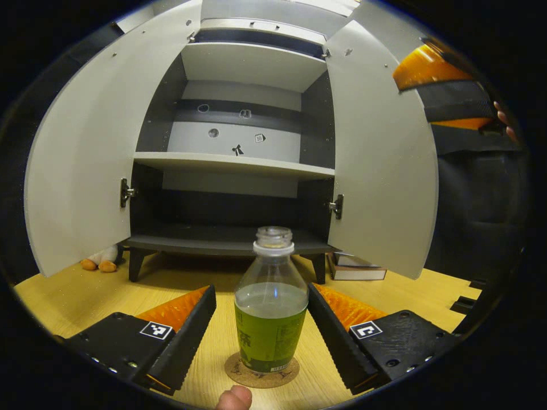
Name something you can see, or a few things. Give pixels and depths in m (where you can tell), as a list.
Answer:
- wooden table [69,296]
- cabinet [234,165]: 0.392 m

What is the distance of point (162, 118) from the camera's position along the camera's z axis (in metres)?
0.407

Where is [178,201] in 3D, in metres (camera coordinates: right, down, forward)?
(-0.322, -0.013, 0.569)

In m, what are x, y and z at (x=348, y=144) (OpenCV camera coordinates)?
(0.175, -0.160, 0.381)

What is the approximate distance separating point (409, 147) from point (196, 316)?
0.354m

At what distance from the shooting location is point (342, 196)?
40.1 cm

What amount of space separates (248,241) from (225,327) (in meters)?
0.249

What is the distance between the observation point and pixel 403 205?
243 millimetres

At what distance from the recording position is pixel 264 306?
113mm

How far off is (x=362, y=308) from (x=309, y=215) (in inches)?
18.94

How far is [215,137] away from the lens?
59.9 cm

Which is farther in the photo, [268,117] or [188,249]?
[268,117]

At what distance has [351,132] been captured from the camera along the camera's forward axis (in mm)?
368

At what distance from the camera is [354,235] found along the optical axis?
35.5cm

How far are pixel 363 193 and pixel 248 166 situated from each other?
0.253 meters

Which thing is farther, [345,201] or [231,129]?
[231,129]

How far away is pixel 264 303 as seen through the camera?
0.114 metres

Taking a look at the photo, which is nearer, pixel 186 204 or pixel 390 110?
pixel 390 110
